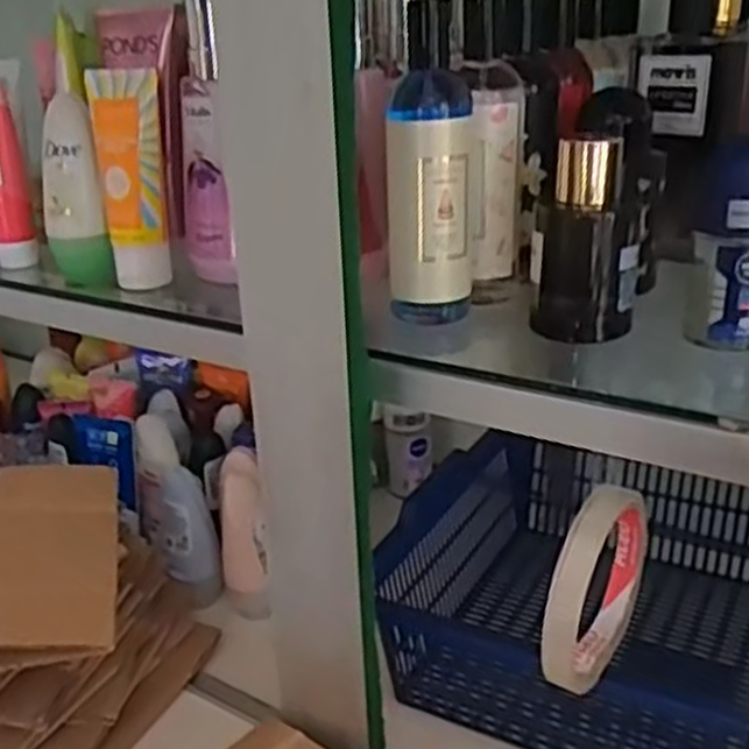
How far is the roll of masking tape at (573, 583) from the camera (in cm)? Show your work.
Edges: (626, 487), (565, 690)
Real span ~ 9.2 cm
Apparent span = sqrt((626 - 565)**2 + (690 - 487)**2) = 212 px
Focal length ~ 910 px
Depth = focal length * real span / apparent span = 910 * 9.2 / 212 = 39.5 cm
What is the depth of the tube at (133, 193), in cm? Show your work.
Edges: (120, 68), (137, 291)
Real span ~ 13.5 cm
Apparent span = sqrt((137 - 120)**2 + (291 - 68)**2) = 224 px
Depth = focal length * real span / apparent span = 910 * 13.5 / 224 = 54.8 cm
